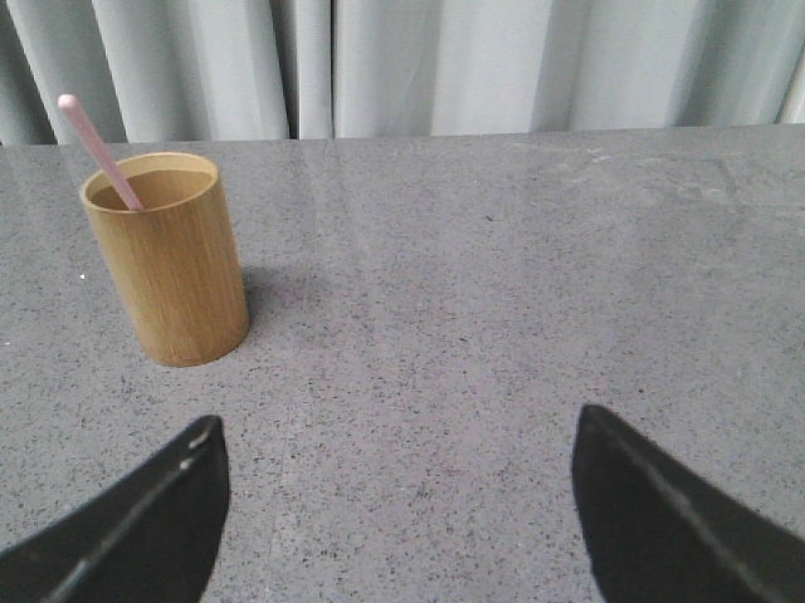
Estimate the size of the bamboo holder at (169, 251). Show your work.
True size ~ 14.7 cm
Opposite edges: (138, 155), (216, 357)
Apparent size = sqrt((216 - 138)**2 + (357 - 155)**2) = 217 px
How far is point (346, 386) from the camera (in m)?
0.424
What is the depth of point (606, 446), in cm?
9.8
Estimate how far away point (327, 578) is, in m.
0.320
